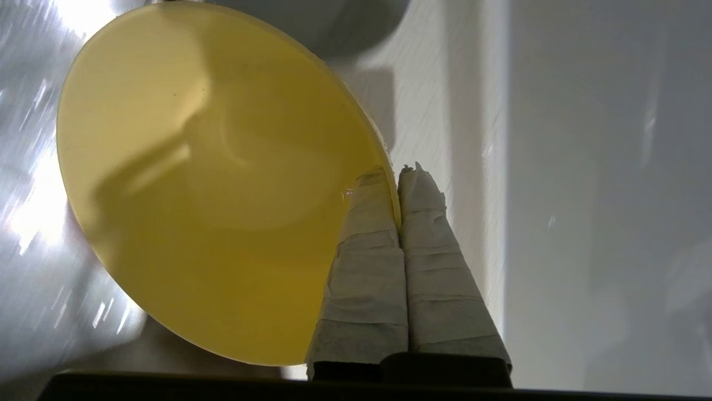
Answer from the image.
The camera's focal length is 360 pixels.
- What's the distance from my viewpoint to the spot at (137, 322) in cm? No need to be exact. Return JSON.
- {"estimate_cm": 43}
- What's the as-the-crow-flies distance from the spot at (62, 363) to the spot at (157, 355) in cm? No need to be exact. Return JSON.
- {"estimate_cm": 10}
- Distance between the spot at (137, 322) and the spot at (140, 337) please
Measure in cm. No need to be exact. Return JSON.
- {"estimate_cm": 2}
- What's the depth of the spot at (140, 337) in this frame in cm? No need to be exact. Return JSON.
- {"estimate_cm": 43}
- Estimate how far from the lens the spot at (62, 363) is. Measure in cm. No need to be exact. Return JSON.
- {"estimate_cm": 41}
- In this picture, how far from the camera is the spot at (157, 355) in cm? No need to be exact. Return JSON.
- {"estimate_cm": 43}
